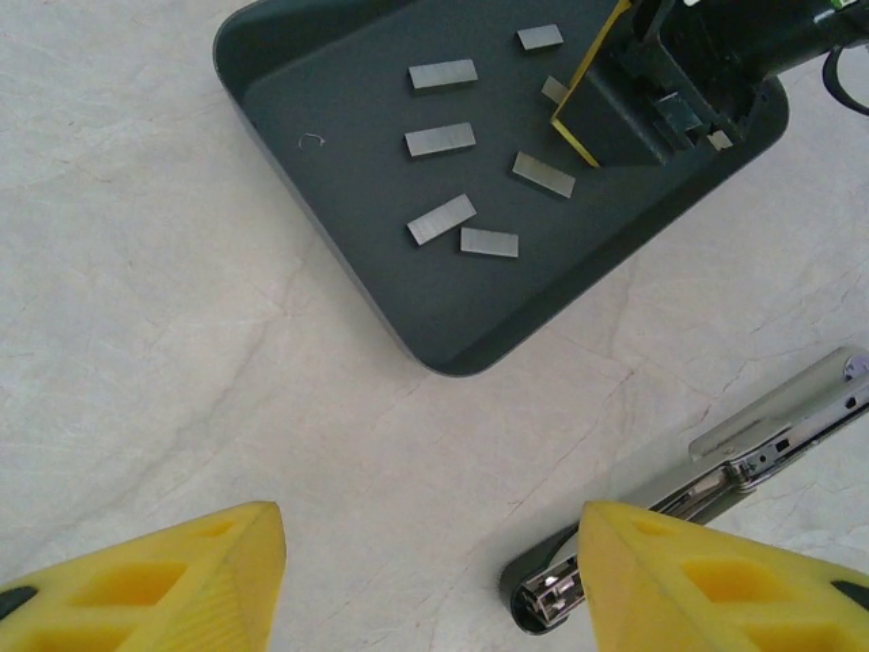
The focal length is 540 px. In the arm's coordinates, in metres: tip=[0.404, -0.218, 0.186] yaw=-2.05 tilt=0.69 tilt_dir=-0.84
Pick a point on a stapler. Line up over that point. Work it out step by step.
Stapler: pixel (550, 598)
Where the gripper would land: (330, 464)
Gap right in the picture ≈ 0.098 m
Gap up in the picture ≈ -0.060 m
Picture right, in the arm's axes = (cos(yaw), sin(yaw)) = (cos(-2.05), sin(-2.05)) = (-0.461, -0.887)
Picture up, in the arm's axes = (-sin(yaw), cos(yaw)) = (0.887, -0.461)
Move = gap right × picture right + gap up × picture up = 0.098 × (-0.461, -0.887) + (-0.060) × (0.887, -0.461) = (-0.098, -0.059) m
New position = tip + move = (0.404, -0.218) + (-0.098, -0.059) = (0.306, -0.277) m
Distance to move = √((-0.098)² + (-0.059)²) = 0.114 m
Lined up to begin with (within 0.02 m)? 0.114 ≥ 0.02, so no
